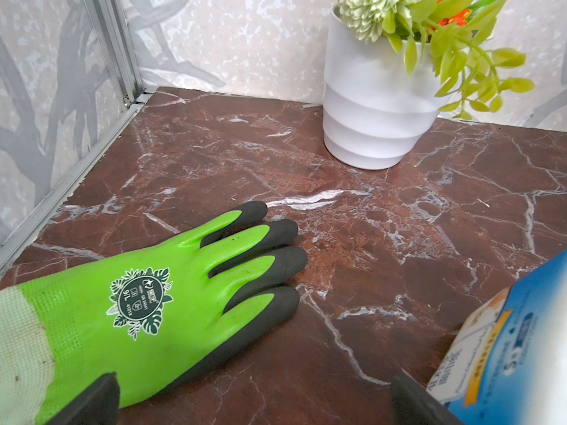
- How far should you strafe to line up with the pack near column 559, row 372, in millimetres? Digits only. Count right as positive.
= +97
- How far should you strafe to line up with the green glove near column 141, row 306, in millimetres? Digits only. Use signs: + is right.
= -72
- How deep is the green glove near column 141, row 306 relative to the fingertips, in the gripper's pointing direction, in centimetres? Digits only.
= 7
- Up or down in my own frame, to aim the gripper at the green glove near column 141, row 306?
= down
